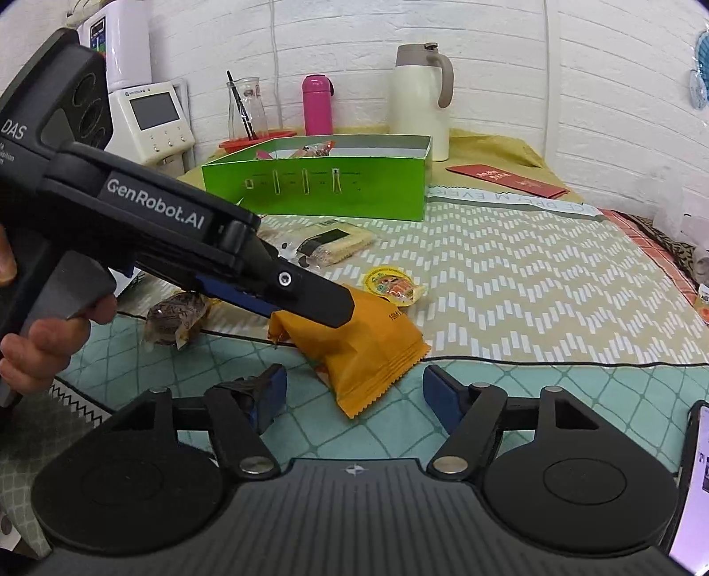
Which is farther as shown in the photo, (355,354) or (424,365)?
(424,365)

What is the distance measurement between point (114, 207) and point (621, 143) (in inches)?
38.07

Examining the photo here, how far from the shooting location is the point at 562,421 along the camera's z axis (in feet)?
0.241

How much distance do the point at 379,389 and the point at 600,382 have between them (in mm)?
129

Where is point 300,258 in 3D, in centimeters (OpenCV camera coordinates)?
(-4.4, -2.4, 26.4)

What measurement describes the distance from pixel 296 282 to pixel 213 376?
92 millimetres

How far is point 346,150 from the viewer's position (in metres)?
0.515

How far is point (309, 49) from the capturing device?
647 millimetres

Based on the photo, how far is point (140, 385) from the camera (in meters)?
0.162

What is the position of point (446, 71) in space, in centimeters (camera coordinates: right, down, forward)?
(16.8, -40.1, 50.2)

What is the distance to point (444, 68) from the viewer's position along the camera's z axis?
1.641 ft

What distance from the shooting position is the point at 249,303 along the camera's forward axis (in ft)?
0.602

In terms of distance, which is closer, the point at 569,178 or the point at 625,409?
the point at 625,409

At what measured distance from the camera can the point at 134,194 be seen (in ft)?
0.241

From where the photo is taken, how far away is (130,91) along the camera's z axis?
1.864 ft

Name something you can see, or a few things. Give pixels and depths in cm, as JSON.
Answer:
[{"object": "green box", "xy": [318, 185], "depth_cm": 34.7}]

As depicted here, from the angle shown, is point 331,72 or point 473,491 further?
point 331,72

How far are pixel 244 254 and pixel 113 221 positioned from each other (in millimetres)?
41
